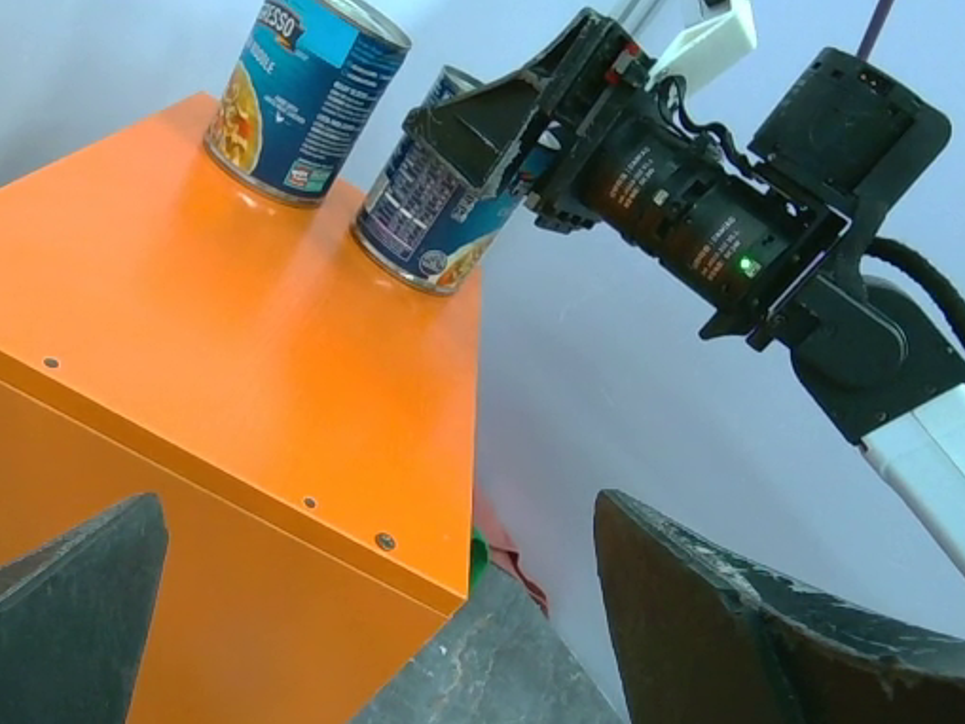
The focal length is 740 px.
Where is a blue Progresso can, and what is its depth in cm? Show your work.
Position in the image: (423, 224)
Endpoints: (395, 148), (501, 227)
Apparent size = √((501 − 395)² + (227 − 148)²) = 132 px
True size ≈ 7.9 cm
Distance = focal length × true size / apparent size = 740 × 7.9 / 132 = 44.3 cm
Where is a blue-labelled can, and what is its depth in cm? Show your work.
Position in the image: (323, 54)
Endpoints: (241, 55), (364, 123)
Apparent size = √((364 − 241)² + (123 − 55)²) = 141 px
True size ≈ 7.9 cm
Distance = focal length × true size / apparent size = 740 × 7.9 / 141 = 41.5 cm
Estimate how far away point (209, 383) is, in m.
0.287
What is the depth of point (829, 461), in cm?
71.7
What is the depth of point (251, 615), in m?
0.292
